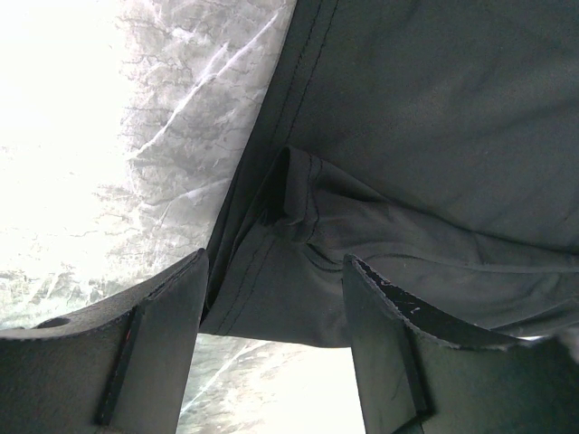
sensor-to-surface at <335, 183> distance - 0.175 m
sensor-to-surface at <204, 276> distance - 0.142 m
sensor-to-surface at <423, 188> distance - 0.201 m
sensor-to-surface at <243, 366> distance - 0.256 m
